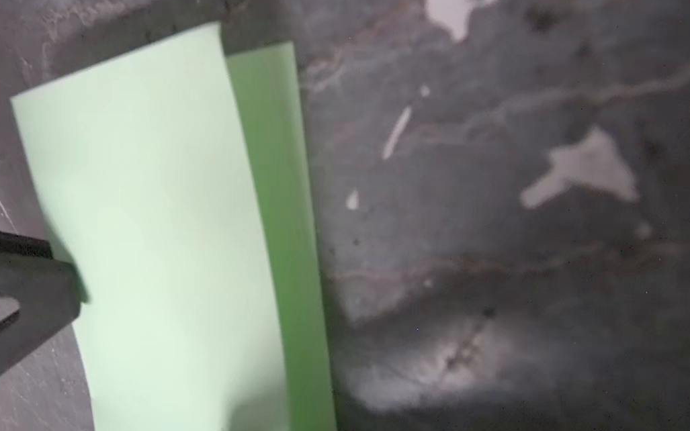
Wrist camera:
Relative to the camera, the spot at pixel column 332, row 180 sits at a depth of 7.6cm.
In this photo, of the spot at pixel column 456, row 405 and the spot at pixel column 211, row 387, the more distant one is the spot at pixel column 211, row 387.
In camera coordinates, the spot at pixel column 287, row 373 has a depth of 8.8cm.
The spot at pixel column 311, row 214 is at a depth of 8.0cm.
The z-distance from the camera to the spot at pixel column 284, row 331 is 8.5cm.
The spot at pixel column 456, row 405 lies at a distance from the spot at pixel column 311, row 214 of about 3.6cm.
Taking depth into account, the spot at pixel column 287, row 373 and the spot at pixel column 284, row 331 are 0.9cm apart.
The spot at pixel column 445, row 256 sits 6.8cm from the camera.
